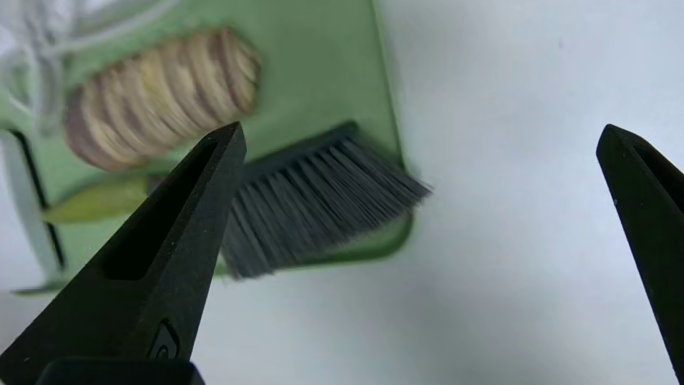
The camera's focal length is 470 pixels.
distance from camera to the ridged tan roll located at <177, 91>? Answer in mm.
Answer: 289 millimeters
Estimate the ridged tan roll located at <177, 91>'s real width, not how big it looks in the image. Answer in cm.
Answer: 6.2 centimeters
